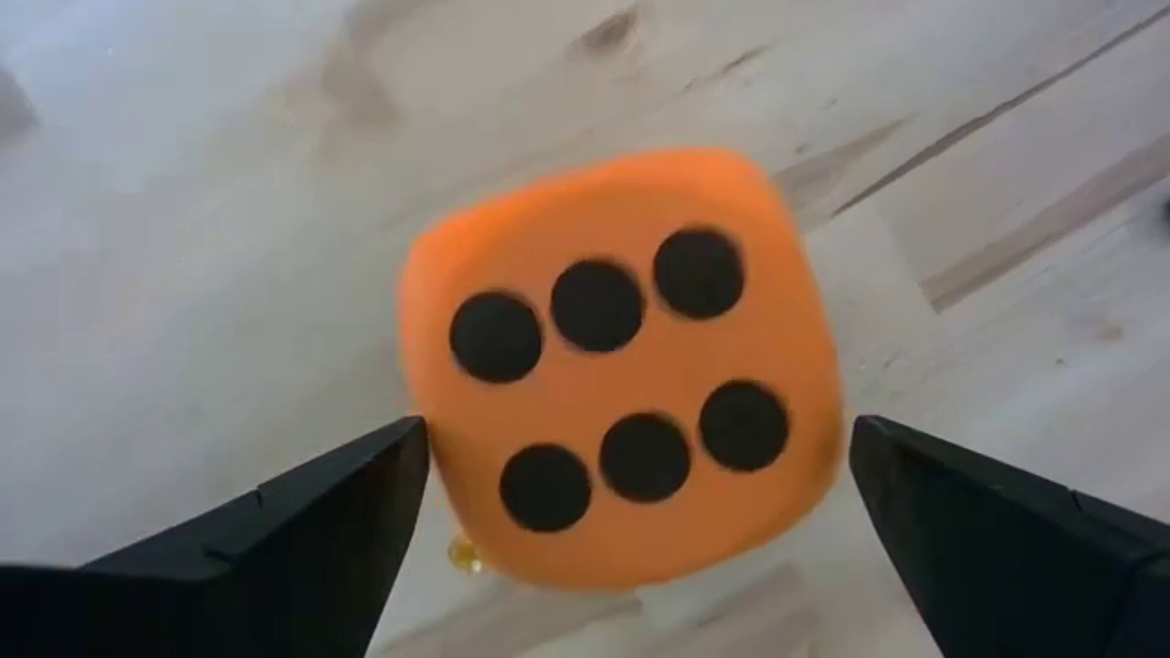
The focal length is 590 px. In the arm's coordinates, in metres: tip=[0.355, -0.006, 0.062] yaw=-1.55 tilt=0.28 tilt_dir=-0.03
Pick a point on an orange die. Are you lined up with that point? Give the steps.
Orange die: at (618, 366)
Spot straight below the gripper: (645, 437)
Offset right in the image ≈ -0.005 m
Offset up in the image ≈ 0.014 m
Image right, in the arm's axes = (cos(yaw), sin(yaw)) = (cos(-1.55), sin(-1.55)) = (0.021, -1.000)
Image up, in the arm's axes = (-sin(yaw), cos(yaw)) = (1.000, 0.021)
Move = offset right × image right + offset up × image up = -0.005 × (0.021, -1.000) + 0.014 × (1.000, 0.021) = (0.014, 0.005) m
New position = tip + move = (0.355, -0.006) + (0.014, 0.005) = (0.369, -0.001) m
Distance to move = √(0.014² + 0.005²) = 0.015 m
Lined up (within 0.02 m)? 0.015 < 0.02, so yes
